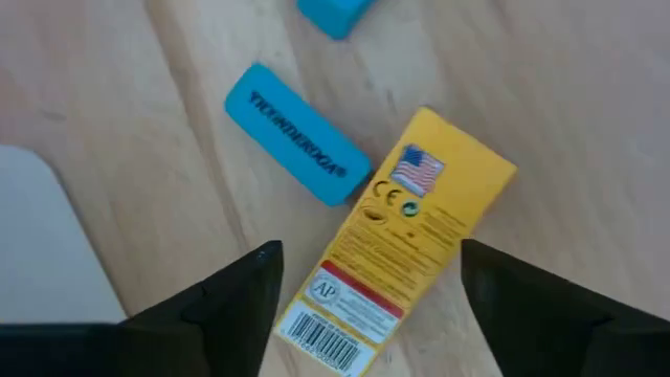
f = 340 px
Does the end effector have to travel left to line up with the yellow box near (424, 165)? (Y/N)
N
